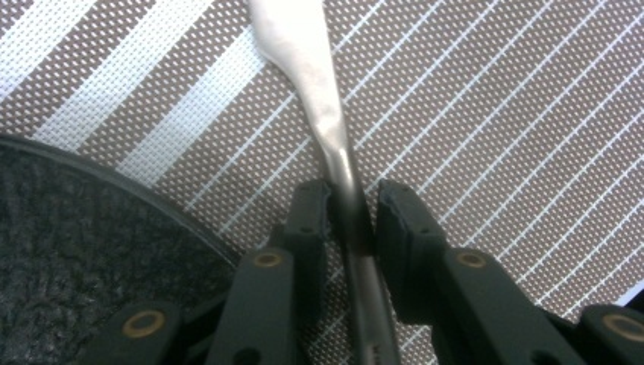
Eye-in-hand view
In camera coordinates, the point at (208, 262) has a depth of 86 millimeters.
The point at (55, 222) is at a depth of 83 millimeters.
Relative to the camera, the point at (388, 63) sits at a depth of 101 millimeters.
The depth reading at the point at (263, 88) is 99 millimeters.
